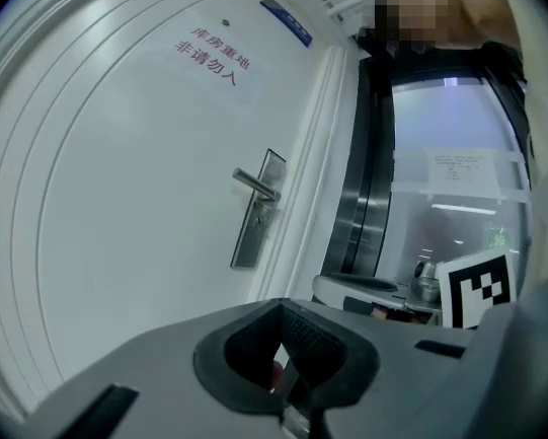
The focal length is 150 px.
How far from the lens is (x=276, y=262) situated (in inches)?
16.53

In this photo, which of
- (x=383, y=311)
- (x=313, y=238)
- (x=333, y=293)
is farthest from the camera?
(x=313, y=238)

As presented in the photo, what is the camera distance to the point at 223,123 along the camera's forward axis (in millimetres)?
325

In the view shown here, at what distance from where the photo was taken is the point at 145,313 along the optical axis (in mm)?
239

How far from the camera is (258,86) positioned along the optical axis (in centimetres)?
36.8

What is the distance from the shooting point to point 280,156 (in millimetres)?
439

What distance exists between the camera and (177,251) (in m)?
0.289

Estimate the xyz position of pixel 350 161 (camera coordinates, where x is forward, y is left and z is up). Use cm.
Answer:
(65.1, -35.9, 27.4)

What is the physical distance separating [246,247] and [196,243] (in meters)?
0.128

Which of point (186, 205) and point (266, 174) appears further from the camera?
point (266, 174)

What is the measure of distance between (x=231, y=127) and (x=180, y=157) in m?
0.144

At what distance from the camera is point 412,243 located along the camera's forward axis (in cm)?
48.1

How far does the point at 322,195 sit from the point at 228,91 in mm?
437

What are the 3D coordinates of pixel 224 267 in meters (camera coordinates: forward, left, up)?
(0.359, 0.123, -0.118)

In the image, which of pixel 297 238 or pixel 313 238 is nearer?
pixel 297 238

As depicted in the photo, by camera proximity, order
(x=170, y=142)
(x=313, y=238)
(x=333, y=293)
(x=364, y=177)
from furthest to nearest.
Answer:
1. (x=364, y=177)
2. (x=313, y=238)
3. (x=170, y=142)
4. (x=333, y=293)

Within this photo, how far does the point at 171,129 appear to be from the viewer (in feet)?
0.845

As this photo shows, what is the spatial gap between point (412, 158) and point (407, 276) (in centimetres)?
54.4

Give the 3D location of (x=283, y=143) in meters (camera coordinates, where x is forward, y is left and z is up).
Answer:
(0.442, -0.027, 0.233)

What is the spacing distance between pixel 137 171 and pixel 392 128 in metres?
1.088

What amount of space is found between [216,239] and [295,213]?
232mm

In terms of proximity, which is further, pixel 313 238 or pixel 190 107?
pixel 313 238

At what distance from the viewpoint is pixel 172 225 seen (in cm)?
28.1
